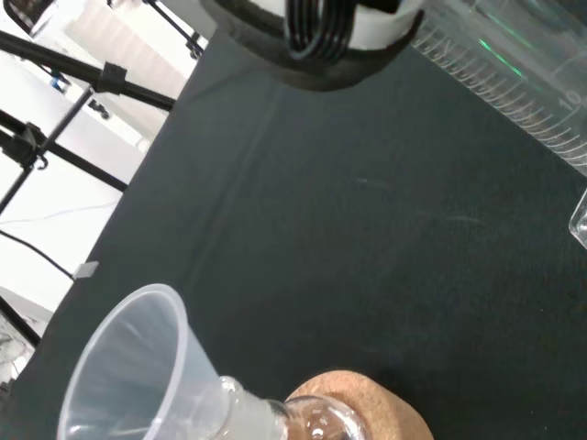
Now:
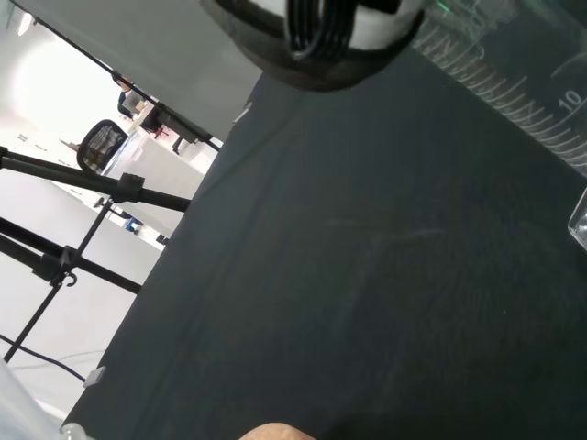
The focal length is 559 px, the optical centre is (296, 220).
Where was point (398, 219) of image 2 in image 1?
[437, 198]
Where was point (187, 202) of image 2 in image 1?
[171, 101]
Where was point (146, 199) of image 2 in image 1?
[128, 92]
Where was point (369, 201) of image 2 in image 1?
[404, 169]
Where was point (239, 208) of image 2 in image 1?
[245, 131]
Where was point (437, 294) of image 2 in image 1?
[480, 279]
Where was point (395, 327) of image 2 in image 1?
[439, 299]
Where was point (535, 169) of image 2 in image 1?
[575, 189]
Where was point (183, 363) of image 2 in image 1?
[201, 280]
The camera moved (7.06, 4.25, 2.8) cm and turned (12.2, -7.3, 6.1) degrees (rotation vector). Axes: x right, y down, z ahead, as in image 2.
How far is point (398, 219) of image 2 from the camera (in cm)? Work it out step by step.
In image 1: (437, 198)
Lens distortion: small
Without the rotation = (437, 198) rotated by (-12.2, 7.3, -6.1) degrees = (521, 300)
Shift in x = 521 - 398 = 123 px
Pixels from centre = 521 - 296 = 225 px
Depth = (focal length × move right - pixels from centre × move ahead) / shift = (559 × 7.06 - 225 × 2.8) / 123 = (3946.54 - 630) / 123 = 3316.54 / 123 = 27.0 cm
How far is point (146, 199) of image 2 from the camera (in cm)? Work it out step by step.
In image 1: (128, 92)
Lens distortion: small
Without the rotation = (128, 92) rotated by (-12.2, 7.3, -6.1) degrees = (200, 229)
Shift in x = 200 - 146 = 54 px
Pixels from centre = 200 - 296 = -96 px
Depth = (focal length × move right - pixels from centre × move ahead) / shift = (559 × 7.06 - (-96) × 2.8) / 54 = (3946.54 - (-268.8)) / 54 = 4215.34 / 54 = 78.1 cm
